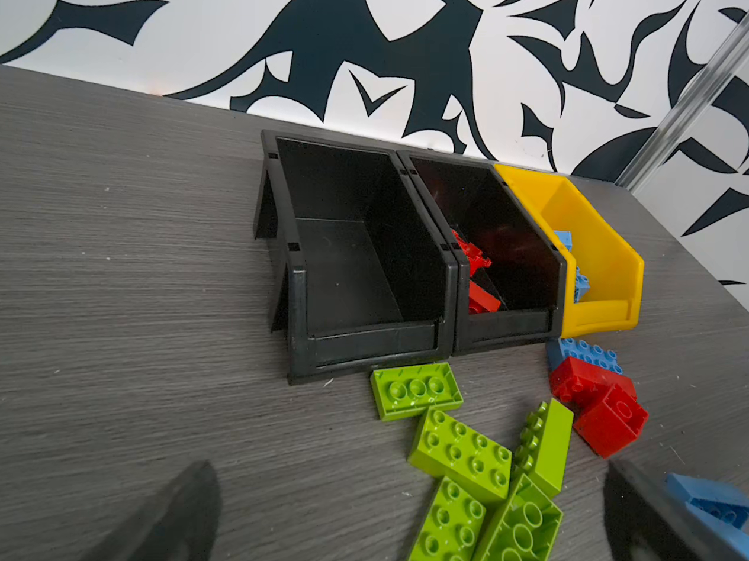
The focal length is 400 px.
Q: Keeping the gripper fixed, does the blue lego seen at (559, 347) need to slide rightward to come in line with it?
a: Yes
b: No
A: b
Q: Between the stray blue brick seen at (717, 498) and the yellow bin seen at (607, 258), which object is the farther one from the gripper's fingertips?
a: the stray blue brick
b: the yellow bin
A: b
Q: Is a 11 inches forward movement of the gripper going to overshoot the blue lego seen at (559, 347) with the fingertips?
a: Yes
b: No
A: a
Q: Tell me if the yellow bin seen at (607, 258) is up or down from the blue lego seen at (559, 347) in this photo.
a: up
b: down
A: a
